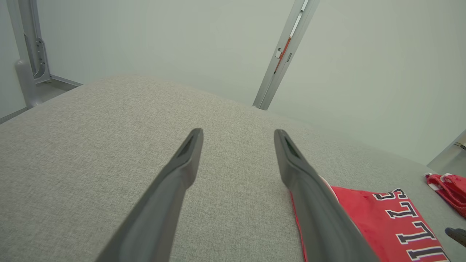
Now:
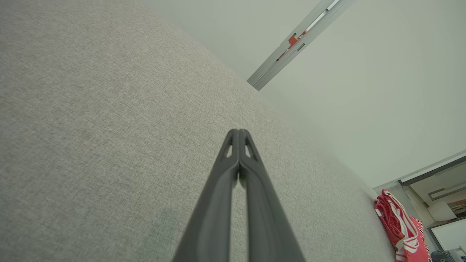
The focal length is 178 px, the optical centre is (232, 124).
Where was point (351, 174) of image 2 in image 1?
[388, 157]
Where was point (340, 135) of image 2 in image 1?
[365, 122]
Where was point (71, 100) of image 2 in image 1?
[107, 168]
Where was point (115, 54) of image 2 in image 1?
[132, 123]
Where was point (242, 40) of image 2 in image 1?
[235, 72]
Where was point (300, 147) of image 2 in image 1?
[318, 147]
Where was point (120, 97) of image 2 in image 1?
[143, 155]
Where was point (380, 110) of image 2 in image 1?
[394, 83]
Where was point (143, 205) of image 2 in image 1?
[179, 236]
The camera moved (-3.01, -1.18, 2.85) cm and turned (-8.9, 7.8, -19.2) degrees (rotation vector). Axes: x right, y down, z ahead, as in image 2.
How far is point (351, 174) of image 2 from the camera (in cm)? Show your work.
Match in image 1: (388, 157)
Lens distortion: too large to triangulate
Depth by eye ~ 52.4 cm
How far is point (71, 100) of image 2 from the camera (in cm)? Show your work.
Match in image 1: (107, 168)
Lens distortion: too large to triangulate
Depth by eye ~ 15.6 cm
